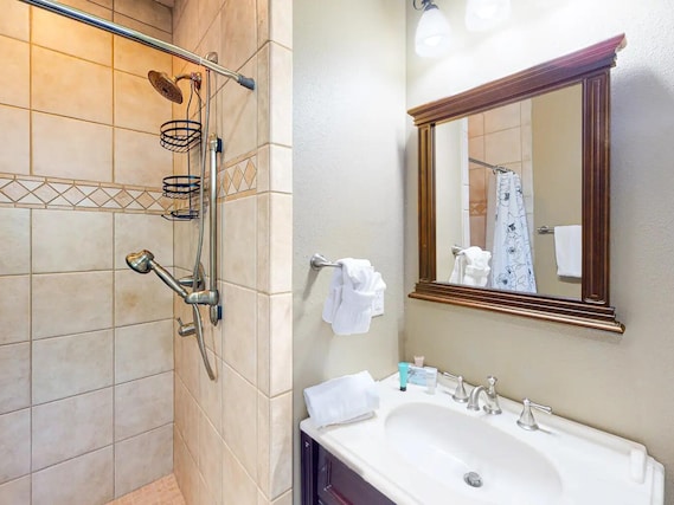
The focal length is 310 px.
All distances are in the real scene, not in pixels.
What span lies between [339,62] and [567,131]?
2.41ft

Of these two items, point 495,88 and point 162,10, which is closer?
point 495,88

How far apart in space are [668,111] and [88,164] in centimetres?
209

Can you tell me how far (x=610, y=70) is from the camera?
834mm

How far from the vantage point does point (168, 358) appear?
66.1 inches

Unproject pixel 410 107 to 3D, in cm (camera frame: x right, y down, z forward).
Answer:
(30, -60, 128)

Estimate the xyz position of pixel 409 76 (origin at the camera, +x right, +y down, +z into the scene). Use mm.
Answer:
(294, -727, 1276)

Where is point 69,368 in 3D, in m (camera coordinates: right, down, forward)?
(-1.26, 0.55, 1.37)

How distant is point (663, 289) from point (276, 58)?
115 cm

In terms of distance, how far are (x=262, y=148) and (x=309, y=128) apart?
0.18m

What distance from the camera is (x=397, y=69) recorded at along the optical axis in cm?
125

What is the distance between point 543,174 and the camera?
978mm

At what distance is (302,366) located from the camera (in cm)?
95

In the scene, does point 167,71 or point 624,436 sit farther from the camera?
point 167,71

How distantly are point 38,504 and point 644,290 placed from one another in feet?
7.89

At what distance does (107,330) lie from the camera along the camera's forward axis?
1.47 meters

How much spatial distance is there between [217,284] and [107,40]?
1389 mm

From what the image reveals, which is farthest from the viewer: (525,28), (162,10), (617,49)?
(162,10)

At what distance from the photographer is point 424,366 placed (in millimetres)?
1247

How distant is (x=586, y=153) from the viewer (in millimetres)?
870

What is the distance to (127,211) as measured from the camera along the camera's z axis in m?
1.52

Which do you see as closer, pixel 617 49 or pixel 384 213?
pixel 617 49

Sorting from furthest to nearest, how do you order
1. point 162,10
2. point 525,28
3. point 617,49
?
point 162,10 > point 525,28 > point 617,49
